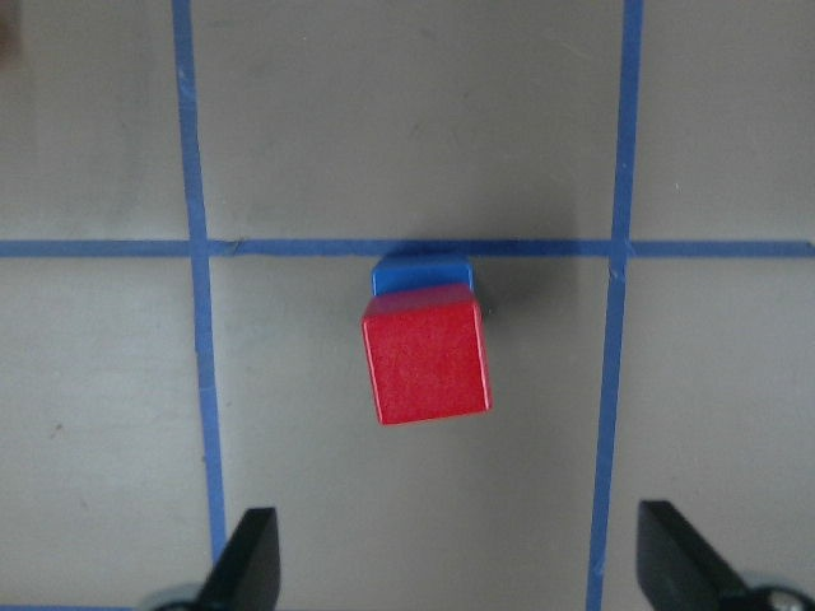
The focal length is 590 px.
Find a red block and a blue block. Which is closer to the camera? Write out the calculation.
Red block: at (423, 334), depth ≈ 25.0 cm
Blue block: at (395, 274), depth ≈ 29.1 cm
Compare the depths: 25.0 < 29.1
Closer: red block
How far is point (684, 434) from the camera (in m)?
0.354
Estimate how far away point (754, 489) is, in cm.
36.0
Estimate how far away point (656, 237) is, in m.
0.331
